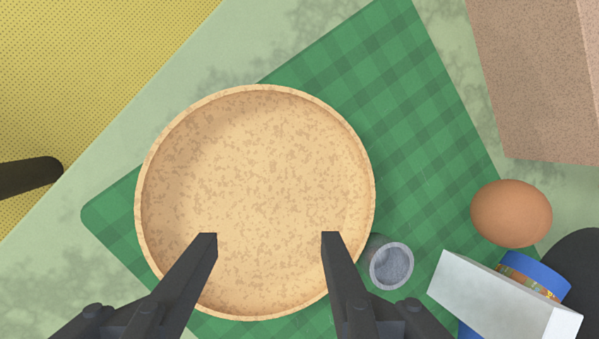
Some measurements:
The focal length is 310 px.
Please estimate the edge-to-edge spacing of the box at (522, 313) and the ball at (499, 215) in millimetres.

20 millimetres

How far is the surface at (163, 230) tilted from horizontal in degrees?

33°

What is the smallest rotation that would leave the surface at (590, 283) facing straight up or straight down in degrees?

89°

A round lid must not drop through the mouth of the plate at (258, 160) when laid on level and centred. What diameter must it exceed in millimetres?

146 millimetres

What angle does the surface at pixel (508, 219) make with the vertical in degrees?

40°

